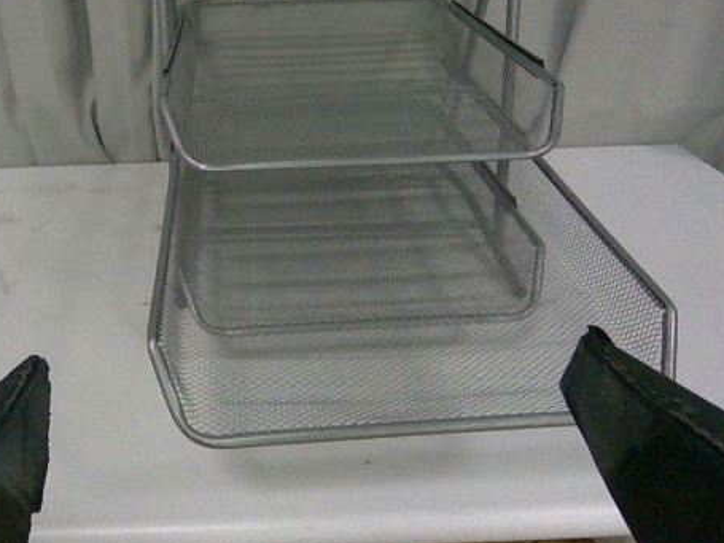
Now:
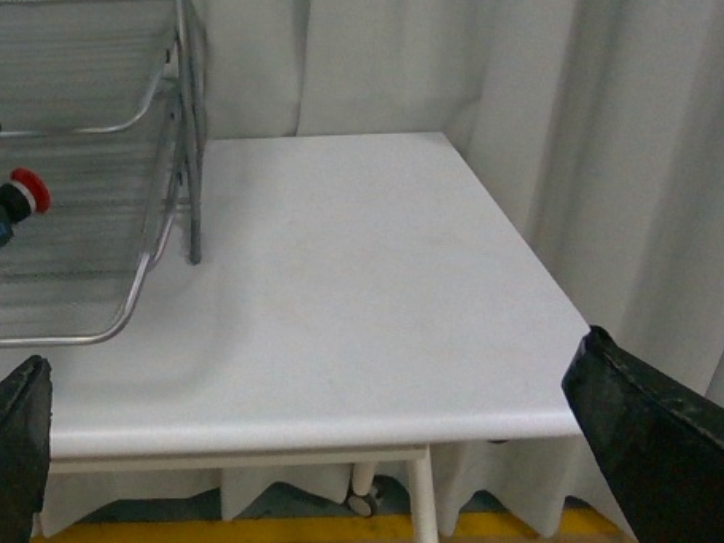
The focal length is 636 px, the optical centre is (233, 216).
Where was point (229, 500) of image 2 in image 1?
hidden
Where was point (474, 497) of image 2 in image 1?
hidden
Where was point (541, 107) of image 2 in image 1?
hidden
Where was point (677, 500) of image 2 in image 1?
on the gripper
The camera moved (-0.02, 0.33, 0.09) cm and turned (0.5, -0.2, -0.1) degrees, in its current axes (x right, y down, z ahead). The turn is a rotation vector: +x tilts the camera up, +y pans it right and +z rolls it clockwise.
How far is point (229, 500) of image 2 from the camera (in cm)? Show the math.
Same point in image 1: hidden, so can't triangulate
Depth by eye: about 115.7 cm
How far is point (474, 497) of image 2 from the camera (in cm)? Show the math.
Same point in image 1: hidden, so can't triangulate
Depth by eye: about 120.6 cm
